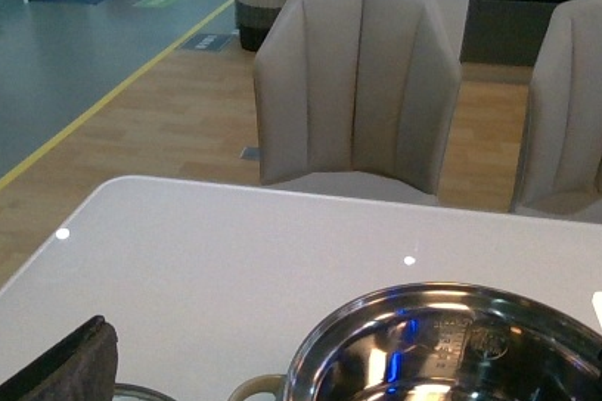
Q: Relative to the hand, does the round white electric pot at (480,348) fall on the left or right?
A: right
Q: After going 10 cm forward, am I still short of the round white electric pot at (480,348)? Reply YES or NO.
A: YES
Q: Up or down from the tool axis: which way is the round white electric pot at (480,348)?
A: down
